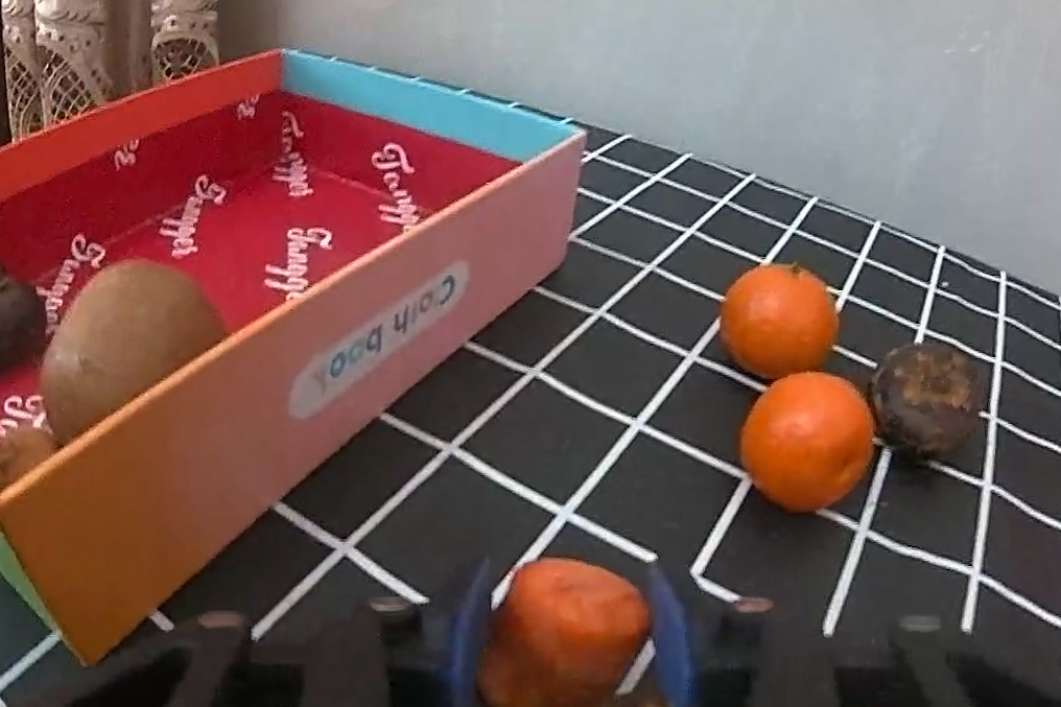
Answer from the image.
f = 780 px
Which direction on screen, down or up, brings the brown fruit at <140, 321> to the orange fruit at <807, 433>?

down

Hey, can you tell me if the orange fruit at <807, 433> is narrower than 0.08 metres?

yep

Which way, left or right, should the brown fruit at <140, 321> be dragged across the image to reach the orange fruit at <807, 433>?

right

